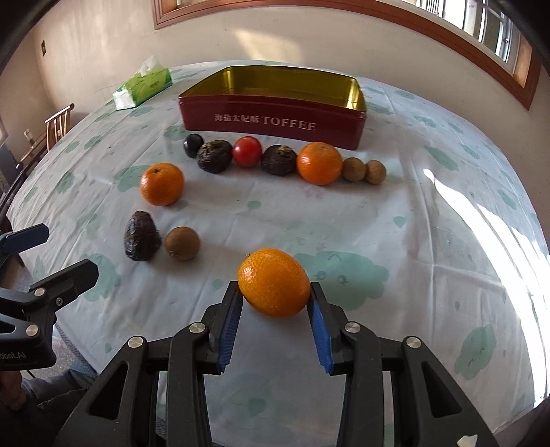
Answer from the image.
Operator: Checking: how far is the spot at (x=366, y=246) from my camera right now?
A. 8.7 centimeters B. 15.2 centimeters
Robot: B
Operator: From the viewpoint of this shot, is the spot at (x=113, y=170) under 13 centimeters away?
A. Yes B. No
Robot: B
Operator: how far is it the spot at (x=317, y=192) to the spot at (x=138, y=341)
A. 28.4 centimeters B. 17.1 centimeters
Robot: B
